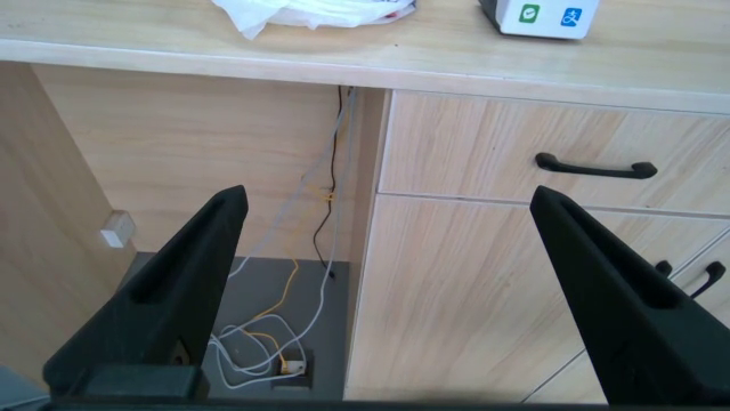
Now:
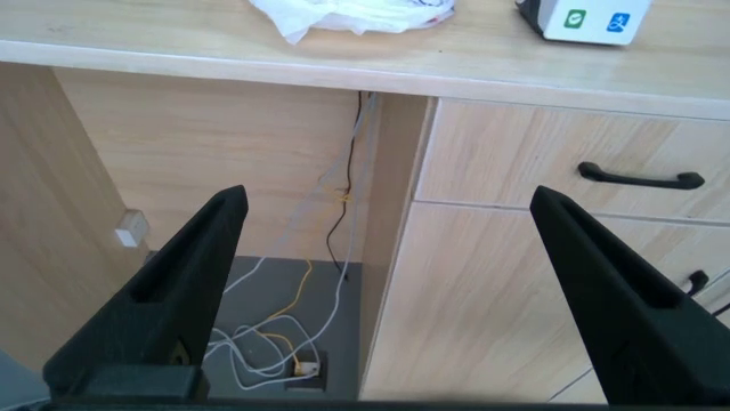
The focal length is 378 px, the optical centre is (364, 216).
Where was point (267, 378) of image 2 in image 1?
[253, 377]
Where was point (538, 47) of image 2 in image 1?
[496, 41]
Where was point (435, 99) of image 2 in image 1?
[390, 92]
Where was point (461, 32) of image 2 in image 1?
[419, 27]
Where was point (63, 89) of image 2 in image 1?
[43, 88]
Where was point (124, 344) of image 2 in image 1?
on the gripper
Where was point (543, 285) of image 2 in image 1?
[514, 278]
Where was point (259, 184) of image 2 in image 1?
[244, 183]
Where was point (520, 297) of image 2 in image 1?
[493, 290]
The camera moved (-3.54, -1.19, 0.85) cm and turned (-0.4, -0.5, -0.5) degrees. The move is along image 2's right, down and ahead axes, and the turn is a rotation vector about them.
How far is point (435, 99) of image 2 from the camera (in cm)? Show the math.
In image 1: (390, 92)
Lens distortion: small
Corrected for the turn = (390, 92) rotated by (0.4, 0.5, 0.5) degrees = (394, 89)
Shift in x = 394 - 435 = -41 px
Pixels from centre = 394 - 364 = 30 px
Depth = (focal length * move right - pixels from centre * move ahead) / shift = (378 * (-3.54) - 30 * 0.85) / (-41) = (-1338.12 - 25.5) / (-41) = -1363.62 / (-41) = 33.3 cm
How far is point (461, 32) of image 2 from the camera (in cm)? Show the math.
In image 1: (419, 27)
Lens distortion: small
Corrected for the turn = (419, 27) rotated by (0.4, 0.5, 0.5) degrees = (424, 24)
Shift in x = 424 - 461 = -37 px
Pixels from centre = 424 - 364 = 60 px
Depth = (focal length * move right - pixels from centre * move ahead) / shift = (378 * (-3.54) - 60 * 0.85) / (-37) = (-1338.12 - 51) / (-37) = -1389.12 / (-37) = 37.5 cm
